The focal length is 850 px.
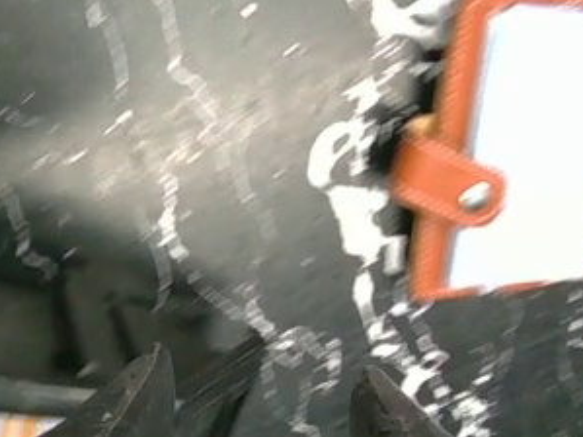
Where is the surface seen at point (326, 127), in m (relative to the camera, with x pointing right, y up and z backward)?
(0.011, 0.028, -0.271)

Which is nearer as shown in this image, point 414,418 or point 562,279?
point 414,418

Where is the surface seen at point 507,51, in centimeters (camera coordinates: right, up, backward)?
(6.7, 5.1, -26.7)

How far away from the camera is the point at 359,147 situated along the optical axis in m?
0.277

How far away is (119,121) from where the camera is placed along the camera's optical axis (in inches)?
9.73

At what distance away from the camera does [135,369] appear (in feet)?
0.436

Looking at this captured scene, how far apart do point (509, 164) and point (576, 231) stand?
0.143 feet

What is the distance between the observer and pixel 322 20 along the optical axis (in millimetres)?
259

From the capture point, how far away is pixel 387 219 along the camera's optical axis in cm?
29.0

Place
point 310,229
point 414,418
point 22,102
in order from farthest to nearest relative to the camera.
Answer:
1. point 310,229
2. point 22,102
3. point 414,418

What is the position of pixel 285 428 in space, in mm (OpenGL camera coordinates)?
(-2, -77, -306)

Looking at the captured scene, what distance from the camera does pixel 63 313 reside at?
228 millimetres

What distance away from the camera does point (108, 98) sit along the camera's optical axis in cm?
24.4

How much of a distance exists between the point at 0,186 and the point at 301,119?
0.304 feet

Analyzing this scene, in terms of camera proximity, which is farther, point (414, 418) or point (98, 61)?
point (98, 61)

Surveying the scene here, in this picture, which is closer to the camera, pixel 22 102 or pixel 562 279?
pixel 22 102

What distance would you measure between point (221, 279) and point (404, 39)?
0.096 meters

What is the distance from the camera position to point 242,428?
11.78 inches

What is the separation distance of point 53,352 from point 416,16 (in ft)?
0.495

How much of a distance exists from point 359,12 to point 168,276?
10.1 cm

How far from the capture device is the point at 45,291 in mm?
246

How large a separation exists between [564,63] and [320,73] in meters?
0.081

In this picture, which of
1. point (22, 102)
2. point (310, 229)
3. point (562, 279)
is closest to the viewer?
point (22, 102)
